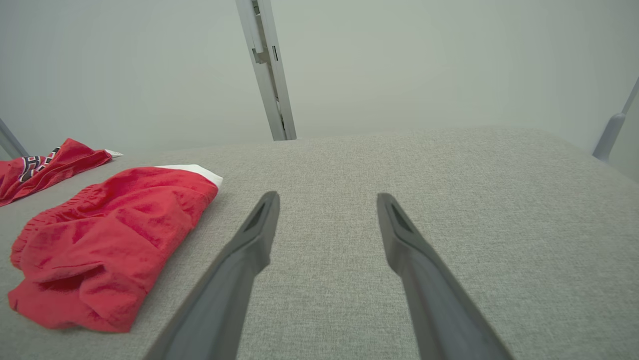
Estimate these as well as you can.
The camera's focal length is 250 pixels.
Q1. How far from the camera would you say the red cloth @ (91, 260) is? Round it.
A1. ~18 cm.

